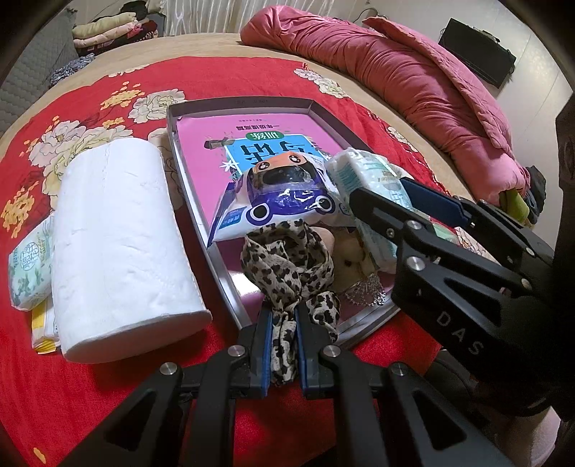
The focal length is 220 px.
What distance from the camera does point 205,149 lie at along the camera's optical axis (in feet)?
0.688

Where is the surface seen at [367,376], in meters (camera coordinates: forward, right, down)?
(0.067, 0.030, 0.045)

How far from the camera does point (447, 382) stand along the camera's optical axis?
0.462 ft

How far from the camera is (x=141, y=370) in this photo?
105mm

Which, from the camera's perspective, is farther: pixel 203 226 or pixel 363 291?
pixel 203 226

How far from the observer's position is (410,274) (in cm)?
6.4

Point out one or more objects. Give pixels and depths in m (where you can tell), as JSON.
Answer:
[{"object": "red floral bedspread", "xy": [223, 79], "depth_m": 0.339}, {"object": "grey tray", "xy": [187, 172]}, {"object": "leopard-print scarf", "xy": [288, 266], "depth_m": 0.107}, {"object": "white paper roll", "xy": [119, 244], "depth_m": 0.076}]

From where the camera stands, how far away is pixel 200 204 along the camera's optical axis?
6.89 inches

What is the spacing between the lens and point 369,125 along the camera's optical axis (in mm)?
351

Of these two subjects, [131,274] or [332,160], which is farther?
[332,160]

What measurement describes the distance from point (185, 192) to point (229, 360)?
0.127 m

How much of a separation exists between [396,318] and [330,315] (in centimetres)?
9.6

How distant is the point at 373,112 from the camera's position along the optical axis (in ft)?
1.445

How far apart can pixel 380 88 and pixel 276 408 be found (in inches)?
33.37

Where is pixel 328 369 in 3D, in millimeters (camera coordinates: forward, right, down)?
(70, 15, 42)

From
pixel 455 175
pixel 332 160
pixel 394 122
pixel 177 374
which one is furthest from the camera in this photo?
pixel 394 122

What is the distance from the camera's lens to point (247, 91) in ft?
1.084

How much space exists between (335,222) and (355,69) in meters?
0.842
